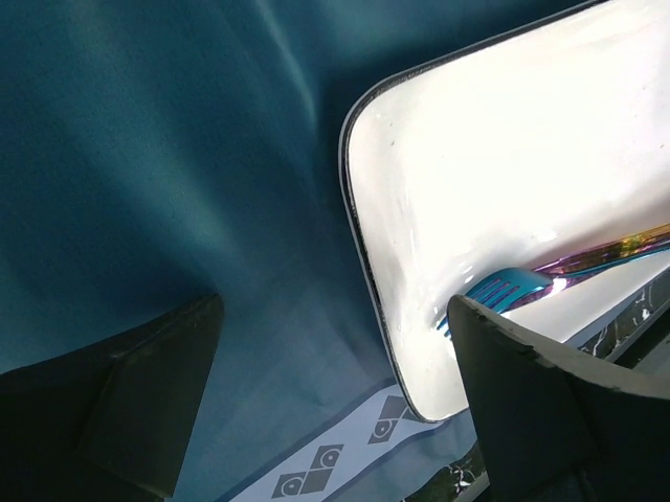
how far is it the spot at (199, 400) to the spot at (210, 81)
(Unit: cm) 10.3 cm
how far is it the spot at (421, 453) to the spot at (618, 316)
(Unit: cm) 18.2 cm
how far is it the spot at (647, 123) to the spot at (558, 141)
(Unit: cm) 6.9 cm
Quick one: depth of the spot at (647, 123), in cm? 21.5 cm
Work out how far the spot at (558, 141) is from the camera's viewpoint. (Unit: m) 0.190 m
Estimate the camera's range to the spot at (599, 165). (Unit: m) 0.210 m
